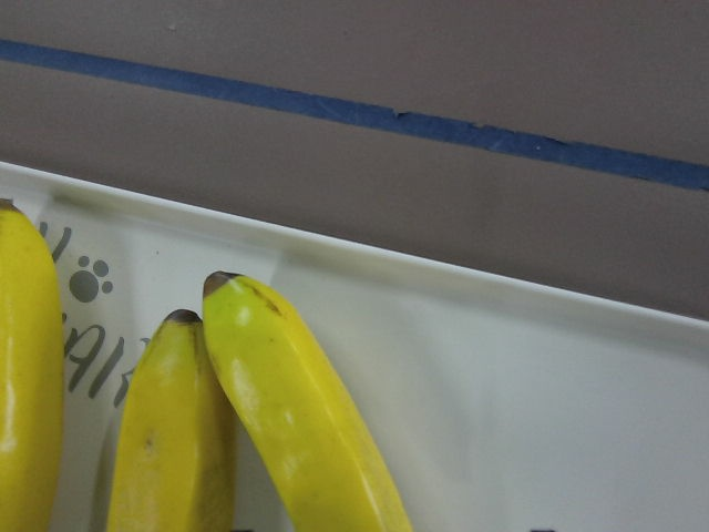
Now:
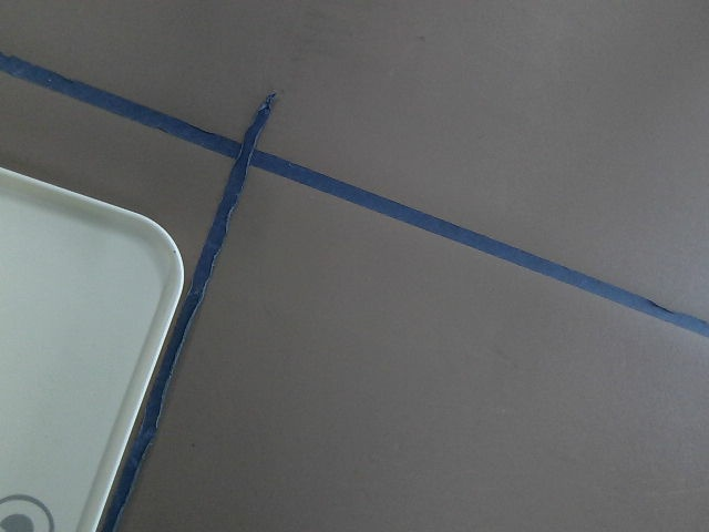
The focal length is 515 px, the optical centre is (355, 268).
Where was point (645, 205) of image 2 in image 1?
out of view
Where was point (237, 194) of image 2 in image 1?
out of view
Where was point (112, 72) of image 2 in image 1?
[621, 121]
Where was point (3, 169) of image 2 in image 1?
[509, 279]
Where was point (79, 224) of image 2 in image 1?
[618, 348]
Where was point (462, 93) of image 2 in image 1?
out of view
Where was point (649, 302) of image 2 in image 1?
out of view
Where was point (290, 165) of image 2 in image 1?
out of view
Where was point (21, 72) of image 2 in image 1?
[500, 144]
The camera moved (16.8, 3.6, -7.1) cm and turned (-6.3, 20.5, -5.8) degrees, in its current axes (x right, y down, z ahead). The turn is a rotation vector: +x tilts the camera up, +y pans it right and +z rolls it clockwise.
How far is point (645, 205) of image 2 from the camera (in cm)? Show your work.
Same point in image 1: out of view, so can't triangulate
Estimated depth ≈ 35.9 cm
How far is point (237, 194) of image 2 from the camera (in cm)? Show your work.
Same point in image 1: out of view, so can't triangulate
Estimated depth ≈ 29.7 cm
